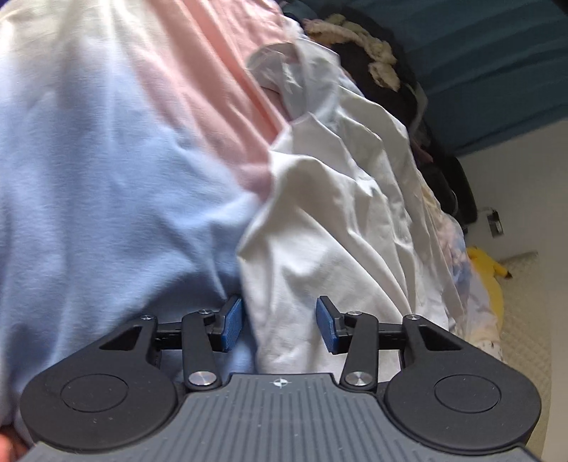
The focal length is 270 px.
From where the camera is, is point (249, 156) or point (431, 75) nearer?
point (249, 156)

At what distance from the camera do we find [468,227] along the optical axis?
1.457 meters

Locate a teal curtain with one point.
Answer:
(497, 64)

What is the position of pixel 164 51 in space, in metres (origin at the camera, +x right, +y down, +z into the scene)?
(-0.092, -0.148, 0.157)

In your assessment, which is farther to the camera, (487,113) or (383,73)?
(487,113)

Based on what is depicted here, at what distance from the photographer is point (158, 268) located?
0.381 ft

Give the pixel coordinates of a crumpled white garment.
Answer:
(337, 213)

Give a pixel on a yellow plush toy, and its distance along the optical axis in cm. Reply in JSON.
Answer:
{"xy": [490, 274], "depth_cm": 90.2}

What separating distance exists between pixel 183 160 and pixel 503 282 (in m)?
1.342

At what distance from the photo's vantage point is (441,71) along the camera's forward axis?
3.751 ft

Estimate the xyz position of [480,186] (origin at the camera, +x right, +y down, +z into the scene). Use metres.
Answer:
(1.431, -0.377, 1.490)

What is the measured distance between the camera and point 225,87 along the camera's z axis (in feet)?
0.623

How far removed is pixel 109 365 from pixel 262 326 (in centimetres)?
8.8

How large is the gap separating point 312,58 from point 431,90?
1.537 metres

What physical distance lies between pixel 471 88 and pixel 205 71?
1.814 m

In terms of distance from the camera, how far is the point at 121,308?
9.8 centimetres

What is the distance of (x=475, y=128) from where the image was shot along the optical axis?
1.424m

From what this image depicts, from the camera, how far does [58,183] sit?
3.52 inches

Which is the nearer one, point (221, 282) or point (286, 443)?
point (286, 443)

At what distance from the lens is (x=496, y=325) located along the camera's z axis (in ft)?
2.320
